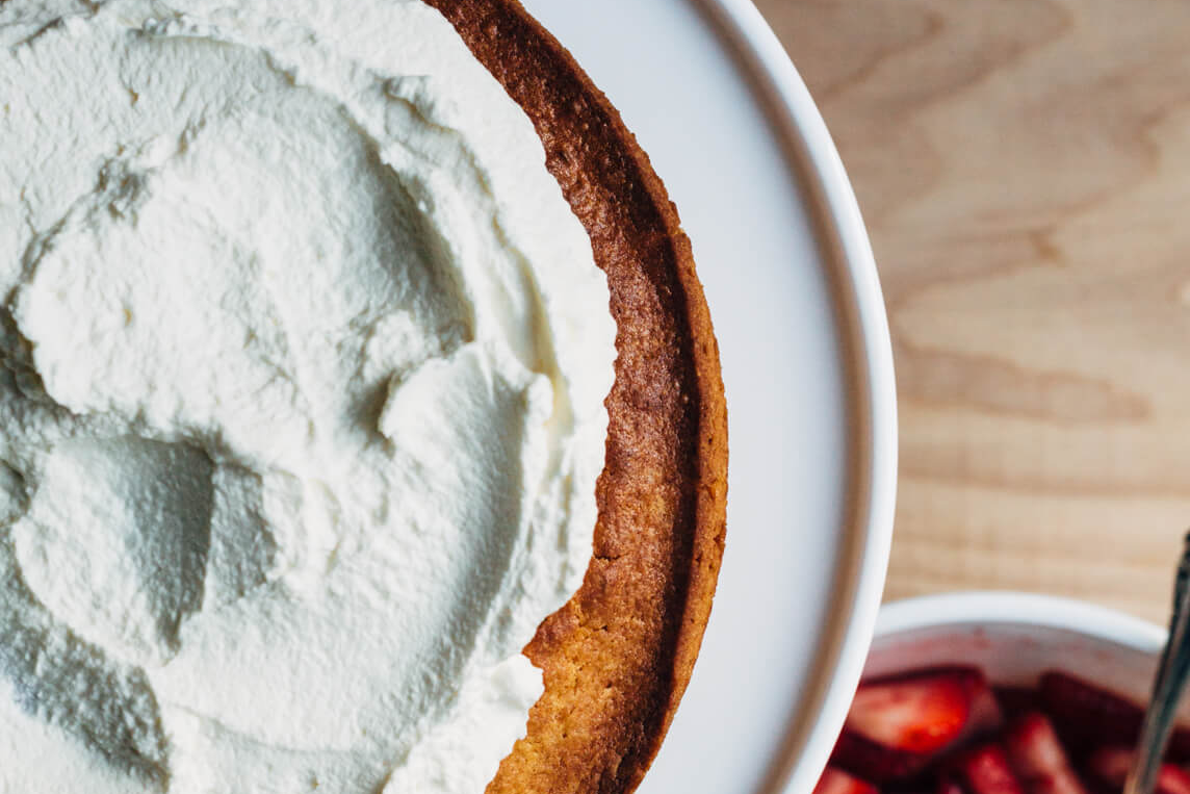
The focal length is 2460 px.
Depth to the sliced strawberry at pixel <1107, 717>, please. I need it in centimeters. 52 cm
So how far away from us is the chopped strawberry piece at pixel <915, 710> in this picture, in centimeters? 51 cm
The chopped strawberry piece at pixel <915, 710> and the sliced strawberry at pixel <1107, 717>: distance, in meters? 0.04 m
